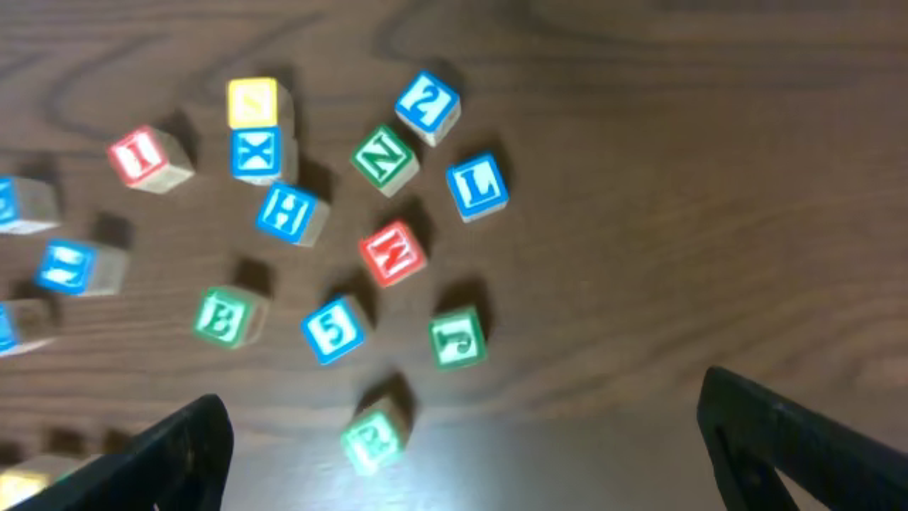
To shift a digital zoom from framing the blue block at <71, 257> to framing the blue-lettered cube at <291, 219>, which horizontal direction must the view pan in the image, right or left?
Answer:
Right
In a pixel editor, which arrow, right or left, would you hold to drag a marker placed on the blue-lettered cube at <291, 219> over to the blue block at <71, 257>?
Answer:
Left
